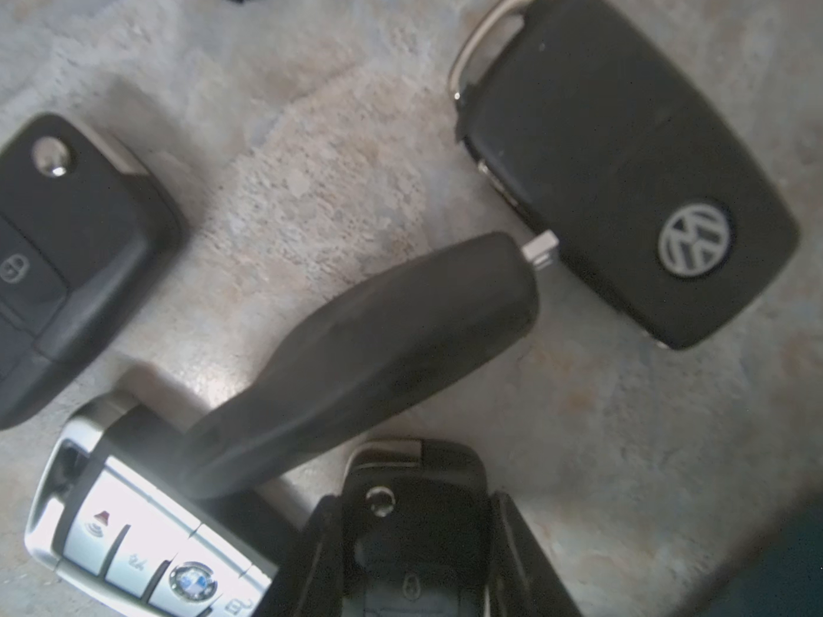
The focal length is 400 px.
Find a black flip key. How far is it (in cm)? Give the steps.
Position in the image: (619, 164)
Edge pixels: (482, 22), (750, 300)
Apparent size = √((750 - 482)² + (300 - 22)²) = 386 px
Actual size ≈ 7.2 cm
Distance from the camera = focal length × actual size / apparent size = 400 × 7.2 / 386 = 7.5 cm
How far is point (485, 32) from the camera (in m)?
0.079
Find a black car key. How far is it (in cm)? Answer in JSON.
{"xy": [49, 252], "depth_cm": 7.9}
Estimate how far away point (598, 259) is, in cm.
7.5
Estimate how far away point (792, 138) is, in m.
0.086
